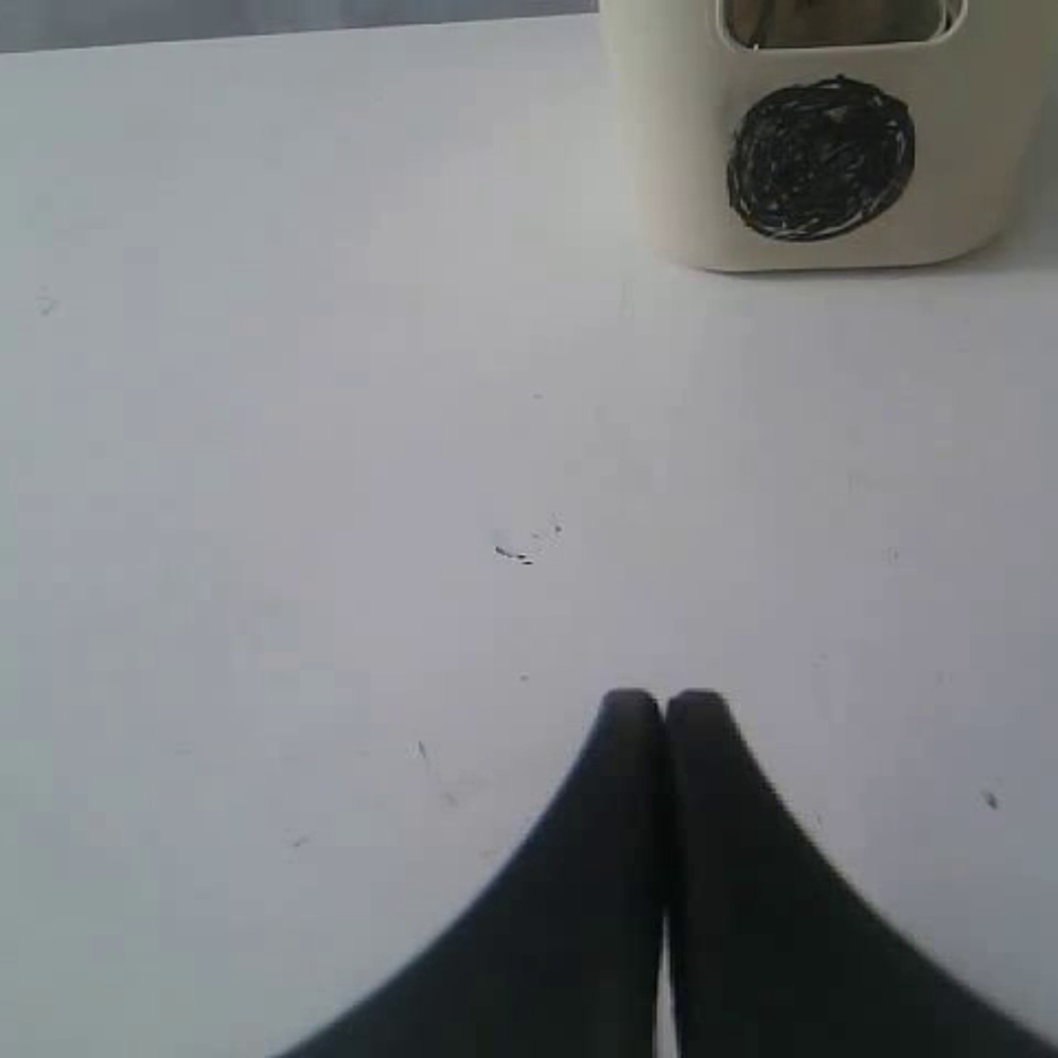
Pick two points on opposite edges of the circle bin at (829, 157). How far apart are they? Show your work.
Actual span: about 13.8 cm
Opposite edges: (620, 135), (1028, 135)
Span in the image = 1028 - 620 = 408 px
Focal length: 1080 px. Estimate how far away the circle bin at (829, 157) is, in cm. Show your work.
Distance from the camera = focal length * actual span / span in the image = 1080 * 13.8 / 408 = 36.5 cm
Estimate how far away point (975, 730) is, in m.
0.252
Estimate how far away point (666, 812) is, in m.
0.091
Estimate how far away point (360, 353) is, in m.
0.383
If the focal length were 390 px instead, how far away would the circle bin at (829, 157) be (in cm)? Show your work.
Distance from the camera = focal length * actual span / span in the image = 390 * 13.8 / 408 = 13.2 cm
